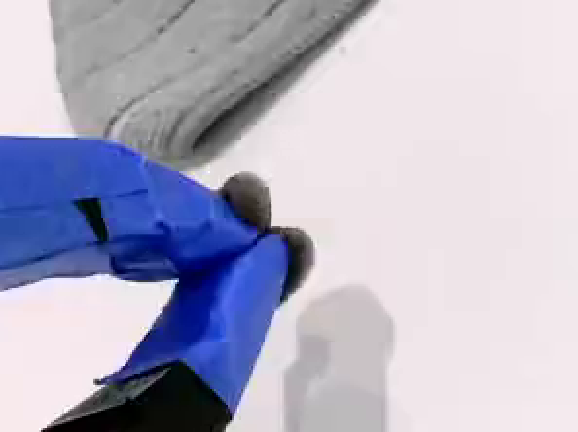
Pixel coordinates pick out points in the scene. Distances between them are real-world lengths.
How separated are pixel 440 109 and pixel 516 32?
0.63 inches

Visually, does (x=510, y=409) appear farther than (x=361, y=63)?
No

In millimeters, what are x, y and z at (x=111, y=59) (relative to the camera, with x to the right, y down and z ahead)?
(-40, -35, 200)

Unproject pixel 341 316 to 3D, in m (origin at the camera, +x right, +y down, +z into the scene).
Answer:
(0.008, 0.015, 0.135)

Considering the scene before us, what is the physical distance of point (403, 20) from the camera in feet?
0.47

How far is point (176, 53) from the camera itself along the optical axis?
18.3 cm

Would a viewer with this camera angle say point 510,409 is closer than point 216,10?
Yes

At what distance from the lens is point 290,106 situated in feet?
0.52

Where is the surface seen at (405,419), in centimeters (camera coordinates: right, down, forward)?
(1.7, 2.9, 12.5)

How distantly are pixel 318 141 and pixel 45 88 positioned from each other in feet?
0.32

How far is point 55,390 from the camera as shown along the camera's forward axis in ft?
0.59

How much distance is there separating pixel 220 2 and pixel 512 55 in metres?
0.07

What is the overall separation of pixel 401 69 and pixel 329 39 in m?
0.02

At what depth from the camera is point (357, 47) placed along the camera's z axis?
0.15 metres

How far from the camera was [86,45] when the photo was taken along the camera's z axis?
0.686 ft

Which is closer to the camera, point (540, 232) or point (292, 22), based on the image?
point (540, 232)

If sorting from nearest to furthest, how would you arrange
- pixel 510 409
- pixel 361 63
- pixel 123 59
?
pixel 510 409 < pixel 361 63 < pixel 123 59

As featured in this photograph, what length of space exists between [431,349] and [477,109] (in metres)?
0.04

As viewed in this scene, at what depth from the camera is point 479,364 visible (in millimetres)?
117

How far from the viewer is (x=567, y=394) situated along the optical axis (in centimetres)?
10.9

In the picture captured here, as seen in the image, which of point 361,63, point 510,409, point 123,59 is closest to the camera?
point 510,409

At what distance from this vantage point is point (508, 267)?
12.0cm
